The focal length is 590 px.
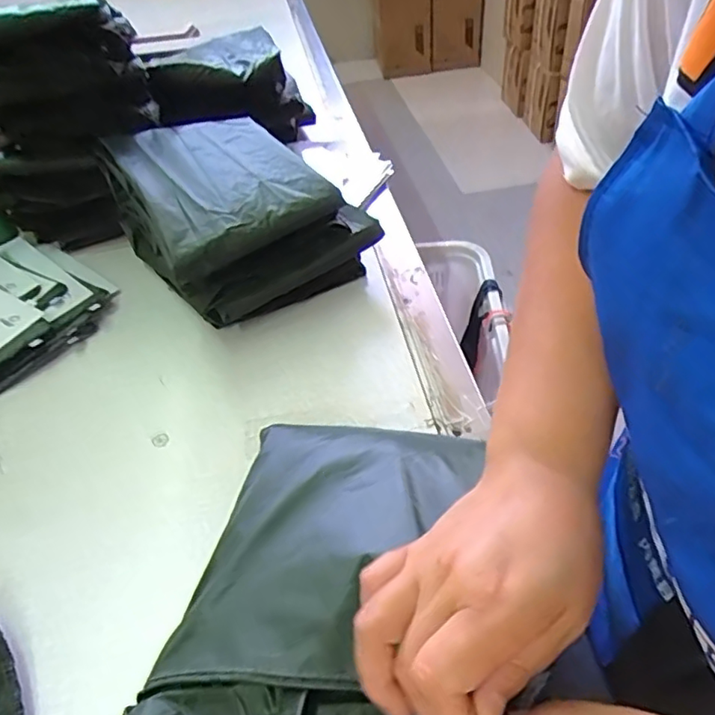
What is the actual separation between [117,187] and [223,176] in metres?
0.157

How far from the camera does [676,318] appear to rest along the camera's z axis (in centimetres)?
17.3

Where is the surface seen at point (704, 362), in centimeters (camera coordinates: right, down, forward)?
(9.7, 0.1, 16.5)

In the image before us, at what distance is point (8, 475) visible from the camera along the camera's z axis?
20.04 inches

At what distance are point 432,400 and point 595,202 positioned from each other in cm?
33.6

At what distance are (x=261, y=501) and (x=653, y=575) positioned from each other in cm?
23.3

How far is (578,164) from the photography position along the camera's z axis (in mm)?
320

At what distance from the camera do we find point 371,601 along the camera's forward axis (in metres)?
0.264

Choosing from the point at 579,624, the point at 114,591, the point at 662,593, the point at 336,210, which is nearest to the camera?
the point at 579,624

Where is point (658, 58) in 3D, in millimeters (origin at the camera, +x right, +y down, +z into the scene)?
(128, -127, 252)

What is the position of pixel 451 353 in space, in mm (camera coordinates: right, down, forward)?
(92, -4, 578)

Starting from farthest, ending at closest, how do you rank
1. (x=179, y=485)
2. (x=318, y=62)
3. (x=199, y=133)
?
(x=318, y=62), (x=199, y=133), (x=179, y=485)

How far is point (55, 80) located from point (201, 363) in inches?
13.88

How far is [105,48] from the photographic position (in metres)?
0.690

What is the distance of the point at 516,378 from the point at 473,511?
0.074m

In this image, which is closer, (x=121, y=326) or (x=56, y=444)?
(x=56, y=444)

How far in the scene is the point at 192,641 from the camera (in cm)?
32.9

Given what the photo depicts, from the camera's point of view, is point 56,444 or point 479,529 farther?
point 56,444

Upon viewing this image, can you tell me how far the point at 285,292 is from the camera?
632 millimetres

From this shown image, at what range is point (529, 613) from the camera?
23.2cm

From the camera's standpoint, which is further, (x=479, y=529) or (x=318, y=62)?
(x=318, y=62)

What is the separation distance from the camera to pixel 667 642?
27.4cm

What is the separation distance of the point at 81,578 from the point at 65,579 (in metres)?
0.012
